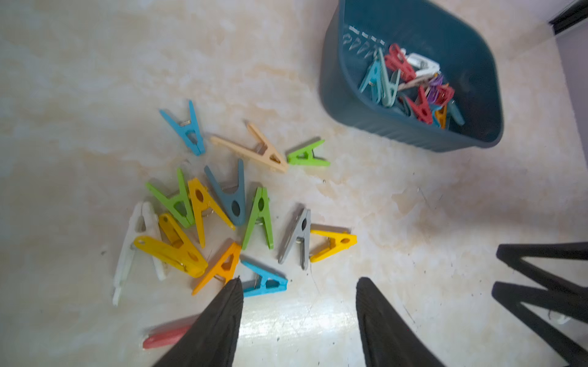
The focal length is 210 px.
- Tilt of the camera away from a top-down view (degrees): 21°
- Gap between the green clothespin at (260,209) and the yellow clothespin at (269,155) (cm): 2.0 centimeters
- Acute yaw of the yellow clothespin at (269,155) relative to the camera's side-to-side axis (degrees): 20°
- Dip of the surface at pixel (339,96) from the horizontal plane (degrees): 80°
